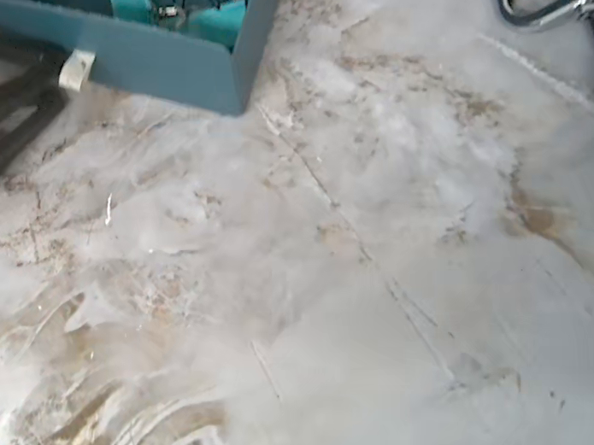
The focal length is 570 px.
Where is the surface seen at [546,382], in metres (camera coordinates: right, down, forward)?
(0.102, 0.064, 0.290)

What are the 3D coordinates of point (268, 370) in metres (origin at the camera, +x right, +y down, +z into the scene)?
(-0.016, 0.067, 0.289)

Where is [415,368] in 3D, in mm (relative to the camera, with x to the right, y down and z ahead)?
(50, 62, 290)

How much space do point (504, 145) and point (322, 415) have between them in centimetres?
15.5

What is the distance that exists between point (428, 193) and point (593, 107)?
8.8cm

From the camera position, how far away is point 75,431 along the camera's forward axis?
0.277 meters

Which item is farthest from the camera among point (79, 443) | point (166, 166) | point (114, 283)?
point (166, 166)

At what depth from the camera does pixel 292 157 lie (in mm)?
322

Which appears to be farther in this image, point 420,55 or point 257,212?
point 420,55

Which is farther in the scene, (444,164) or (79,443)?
(444,164)

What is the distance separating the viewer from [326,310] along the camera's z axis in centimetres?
29.7

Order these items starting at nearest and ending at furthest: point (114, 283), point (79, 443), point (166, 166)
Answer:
point (79, 443) → point (114, 283) → point (166, 166)

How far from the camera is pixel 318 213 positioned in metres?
0.312

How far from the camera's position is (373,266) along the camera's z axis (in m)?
0.304

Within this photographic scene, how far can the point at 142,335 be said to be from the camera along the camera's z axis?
0.292 meters

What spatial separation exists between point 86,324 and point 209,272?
7.1cm

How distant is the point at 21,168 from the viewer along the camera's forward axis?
320 millimetres

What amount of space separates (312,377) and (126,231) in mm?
120

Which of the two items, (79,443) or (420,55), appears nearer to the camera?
(79,443)

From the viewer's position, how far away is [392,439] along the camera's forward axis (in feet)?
0.922

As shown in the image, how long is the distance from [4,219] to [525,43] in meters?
0.301

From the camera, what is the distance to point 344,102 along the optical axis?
0.331 meters

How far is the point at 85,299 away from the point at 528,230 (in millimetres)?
222
